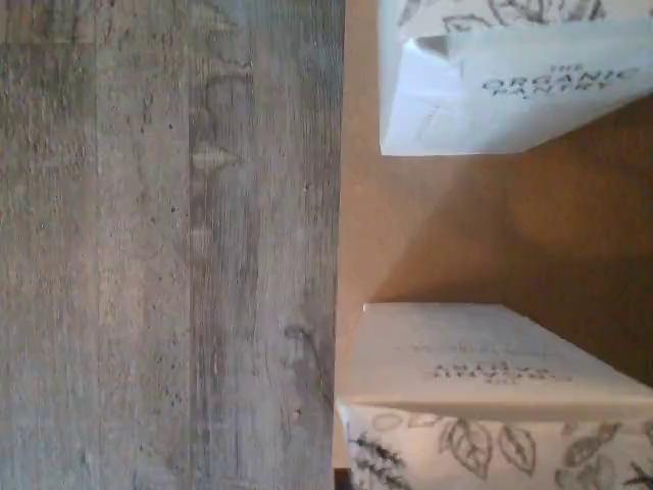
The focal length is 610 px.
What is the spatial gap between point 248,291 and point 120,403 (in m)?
0.104

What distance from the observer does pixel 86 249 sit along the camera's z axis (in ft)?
1.217

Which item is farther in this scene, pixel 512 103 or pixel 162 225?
pixel 162 225

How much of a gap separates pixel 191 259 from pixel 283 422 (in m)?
0.113

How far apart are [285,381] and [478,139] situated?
0.673ft

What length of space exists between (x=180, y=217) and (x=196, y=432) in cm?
13.0

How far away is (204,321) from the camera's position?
37.2 cm

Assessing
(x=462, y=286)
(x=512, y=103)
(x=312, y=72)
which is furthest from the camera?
(x=312, y=72)

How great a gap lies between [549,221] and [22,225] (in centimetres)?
29.9

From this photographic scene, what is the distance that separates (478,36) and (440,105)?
0.171 ft

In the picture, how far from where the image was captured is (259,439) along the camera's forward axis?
1.229 ft

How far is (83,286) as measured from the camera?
1.221ft

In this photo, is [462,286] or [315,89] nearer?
[462,286]

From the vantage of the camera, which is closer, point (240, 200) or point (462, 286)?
point (462, 286)

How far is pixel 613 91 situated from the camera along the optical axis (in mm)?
138

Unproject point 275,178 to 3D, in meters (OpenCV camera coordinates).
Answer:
(-0.035, -0.046, 0.366)

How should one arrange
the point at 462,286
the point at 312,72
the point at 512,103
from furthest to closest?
1. the point at 312,72
2. the point at 462,286
3. the point at 512,103

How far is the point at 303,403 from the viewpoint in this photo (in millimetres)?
373

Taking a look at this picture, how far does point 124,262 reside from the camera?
1.216ft

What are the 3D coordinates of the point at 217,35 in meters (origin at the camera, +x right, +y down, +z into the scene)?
(-0.069, -0.129, 0.362)

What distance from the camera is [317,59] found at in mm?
361

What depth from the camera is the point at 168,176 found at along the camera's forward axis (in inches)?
14.45

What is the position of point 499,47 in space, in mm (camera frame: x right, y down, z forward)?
(29, -37, 109)
